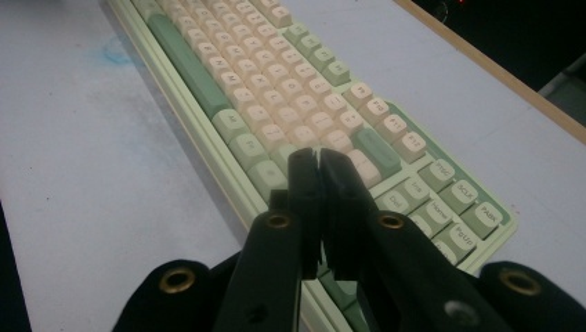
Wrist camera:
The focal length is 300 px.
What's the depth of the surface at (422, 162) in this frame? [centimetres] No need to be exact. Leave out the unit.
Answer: 21
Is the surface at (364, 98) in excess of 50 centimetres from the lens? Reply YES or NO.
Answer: NO.
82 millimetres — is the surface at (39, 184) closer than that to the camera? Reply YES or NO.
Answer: NO.
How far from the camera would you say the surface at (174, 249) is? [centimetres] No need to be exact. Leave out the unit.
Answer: 17
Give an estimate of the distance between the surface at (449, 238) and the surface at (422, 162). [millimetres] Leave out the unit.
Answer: 59
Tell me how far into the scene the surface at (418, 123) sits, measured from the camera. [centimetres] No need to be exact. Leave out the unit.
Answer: 23
